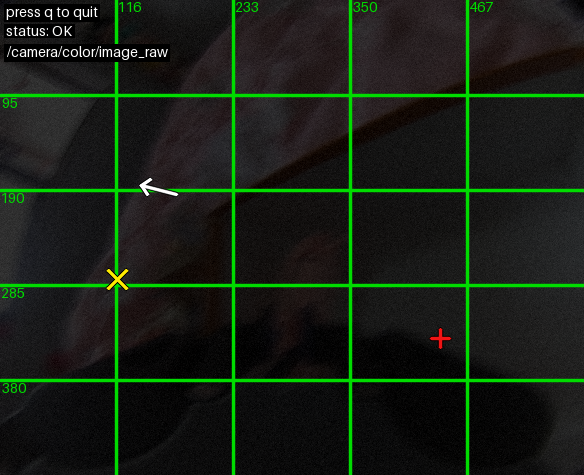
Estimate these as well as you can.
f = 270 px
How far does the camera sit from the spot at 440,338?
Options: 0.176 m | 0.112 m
0.176 m
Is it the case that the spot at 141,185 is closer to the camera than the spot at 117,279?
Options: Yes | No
No
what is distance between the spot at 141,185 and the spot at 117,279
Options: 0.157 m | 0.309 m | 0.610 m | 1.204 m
0.309 m
